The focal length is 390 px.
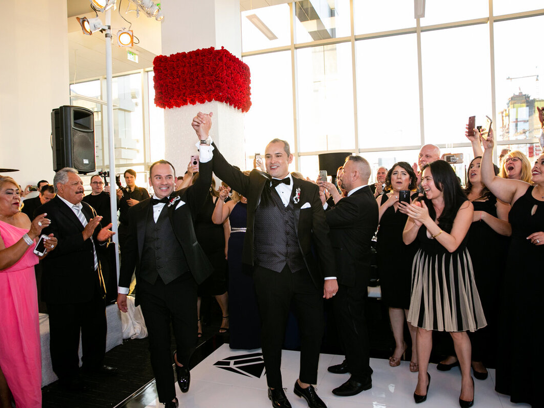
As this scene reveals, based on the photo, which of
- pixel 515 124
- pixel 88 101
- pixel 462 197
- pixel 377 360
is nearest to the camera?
pixel 462 197

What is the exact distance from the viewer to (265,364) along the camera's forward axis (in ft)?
8.78

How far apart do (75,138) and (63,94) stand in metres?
5.09

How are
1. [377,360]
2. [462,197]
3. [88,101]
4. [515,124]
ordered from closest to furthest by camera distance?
[462,197] < [377,360] < [515,124] < [88,101]

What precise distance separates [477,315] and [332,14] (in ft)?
29.2

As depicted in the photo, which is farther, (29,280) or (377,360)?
(377,360)

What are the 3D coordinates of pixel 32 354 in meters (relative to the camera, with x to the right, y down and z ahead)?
(-1.59, 1.00, 2.61)

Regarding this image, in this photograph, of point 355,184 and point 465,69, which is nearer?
point 355,184

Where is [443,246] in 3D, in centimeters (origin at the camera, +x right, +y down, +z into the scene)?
(113, 28, 258)

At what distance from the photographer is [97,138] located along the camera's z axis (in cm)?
1300

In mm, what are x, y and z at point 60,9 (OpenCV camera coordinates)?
(-4366, -4013, 8112)

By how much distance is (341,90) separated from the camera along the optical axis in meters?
9.69

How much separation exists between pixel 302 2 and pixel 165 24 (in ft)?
18.3

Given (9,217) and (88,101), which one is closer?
(9,217)

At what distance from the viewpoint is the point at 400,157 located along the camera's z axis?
30.6 feet

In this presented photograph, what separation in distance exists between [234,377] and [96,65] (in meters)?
11.2

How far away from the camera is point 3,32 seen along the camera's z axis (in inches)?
275

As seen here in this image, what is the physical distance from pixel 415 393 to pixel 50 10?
30.2 ft

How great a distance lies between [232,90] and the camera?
506 centimetres

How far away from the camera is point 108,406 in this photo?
2.86 metres

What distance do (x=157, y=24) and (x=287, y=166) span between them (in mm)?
9556

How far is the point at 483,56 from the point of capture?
8724mm

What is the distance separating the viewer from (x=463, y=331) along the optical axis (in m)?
2.59
